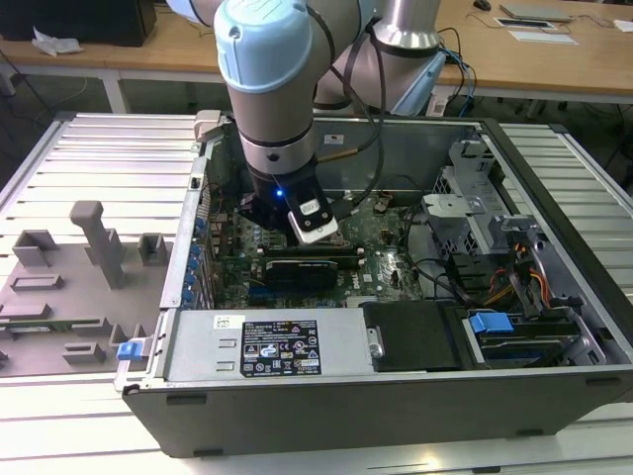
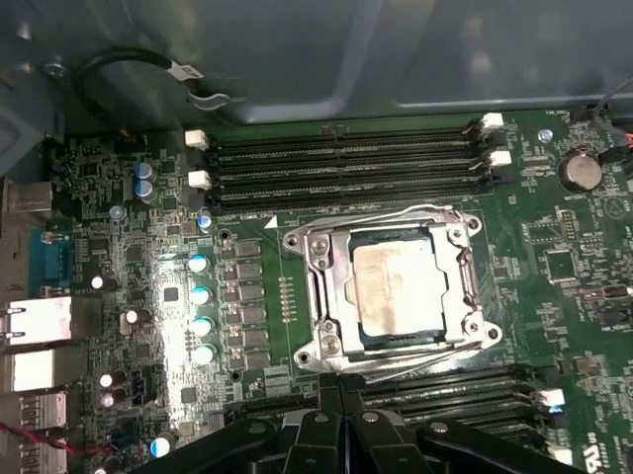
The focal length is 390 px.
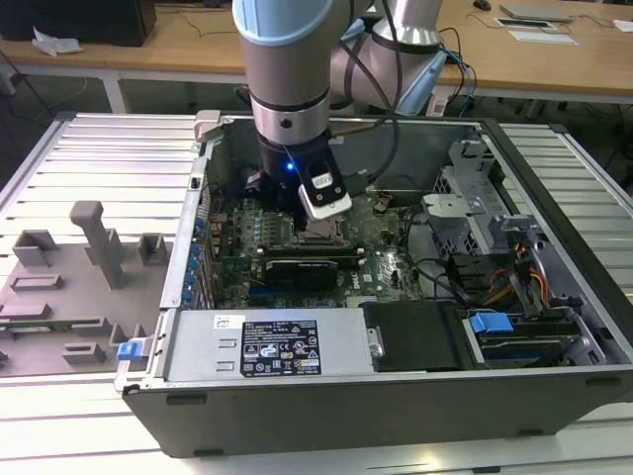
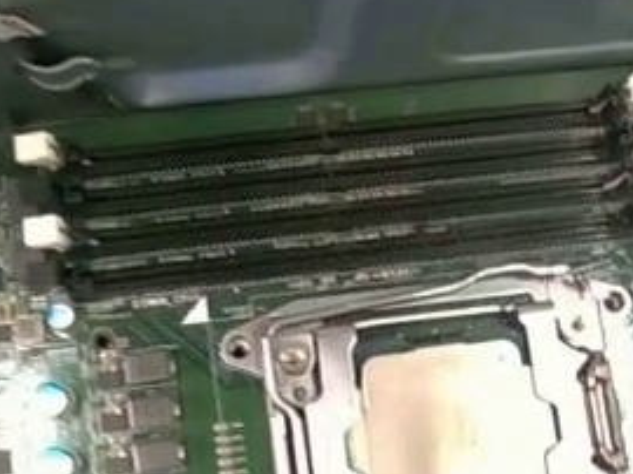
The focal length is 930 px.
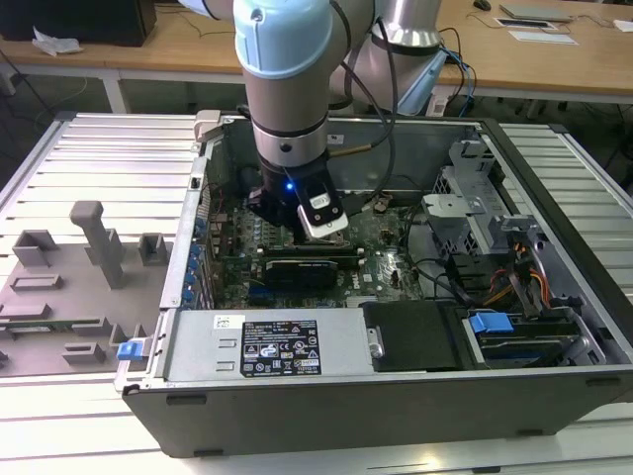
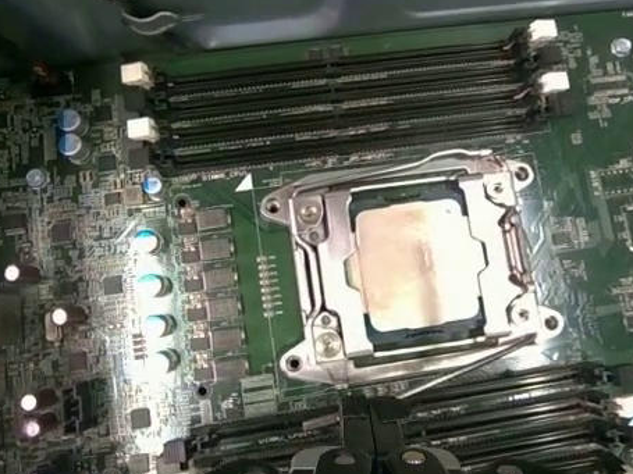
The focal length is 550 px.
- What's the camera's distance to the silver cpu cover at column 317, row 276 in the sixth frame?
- 193mm.
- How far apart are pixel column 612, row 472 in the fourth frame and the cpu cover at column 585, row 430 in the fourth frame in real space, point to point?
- I'd say 12mm.
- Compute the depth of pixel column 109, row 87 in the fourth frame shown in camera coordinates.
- Estimated at 229mm.
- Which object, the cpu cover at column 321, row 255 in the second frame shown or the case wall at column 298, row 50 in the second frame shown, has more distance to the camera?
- Looks like the cpu cover.
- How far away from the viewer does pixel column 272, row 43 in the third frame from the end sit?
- Looks like 223mm.
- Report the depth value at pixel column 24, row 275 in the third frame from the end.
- I'd say 224mm.
